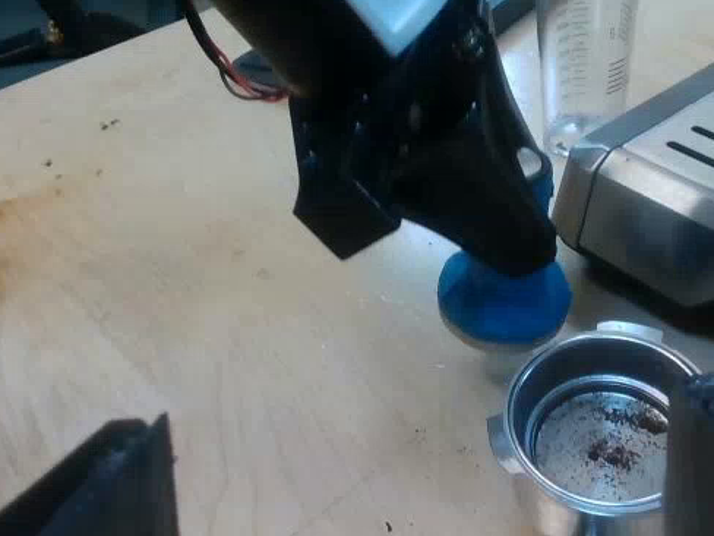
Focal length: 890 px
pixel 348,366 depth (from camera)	14.4 in
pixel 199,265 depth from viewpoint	17.0 in
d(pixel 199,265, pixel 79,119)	7.3 in
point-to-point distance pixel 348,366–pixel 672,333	5.2 in
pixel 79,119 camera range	22.1 in
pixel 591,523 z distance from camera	9.3 in
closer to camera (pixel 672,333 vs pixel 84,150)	pixel 672,333
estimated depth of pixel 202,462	13.3 in
